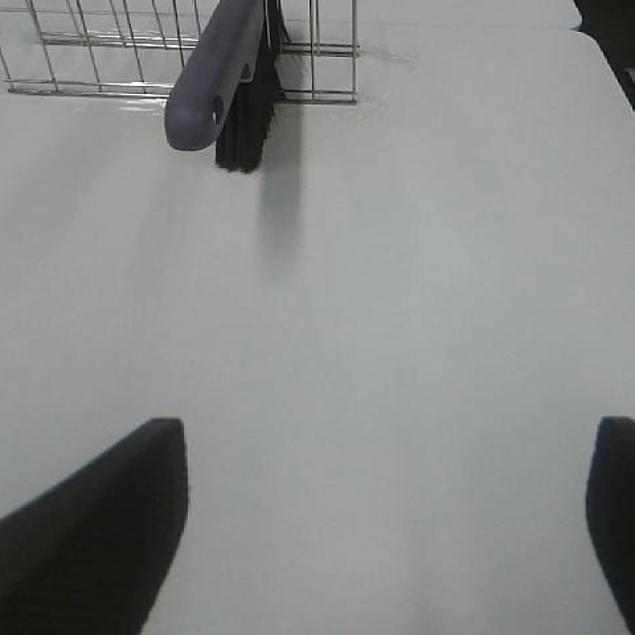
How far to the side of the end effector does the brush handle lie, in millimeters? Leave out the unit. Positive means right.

-96

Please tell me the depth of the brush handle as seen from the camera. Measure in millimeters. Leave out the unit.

427

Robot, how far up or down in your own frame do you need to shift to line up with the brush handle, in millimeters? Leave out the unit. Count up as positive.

+71

